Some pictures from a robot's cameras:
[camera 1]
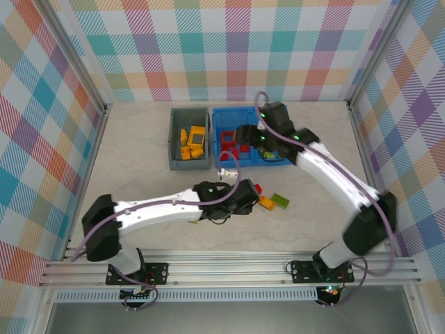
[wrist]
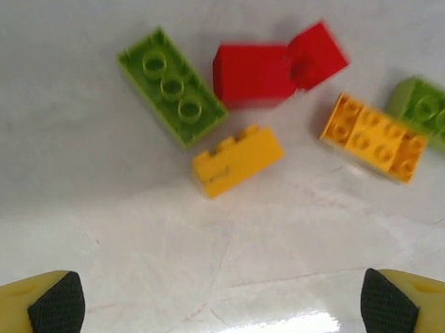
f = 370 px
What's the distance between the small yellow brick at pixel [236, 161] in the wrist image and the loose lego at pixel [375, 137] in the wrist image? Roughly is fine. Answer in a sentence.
The vector from the small yellow brick at pixel [236, 161] in the wrist image to the loose lego at pixel [375, 137] in the wrist image has a length of 9 centimeters.
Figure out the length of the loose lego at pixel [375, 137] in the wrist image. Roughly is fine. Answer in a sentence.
A ruler laid along the loose lego at pixel [375, 137] in the wrist image would read about 6 centimeters.
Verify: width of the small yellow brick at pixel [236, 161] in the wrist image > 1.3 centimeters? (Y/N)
Y
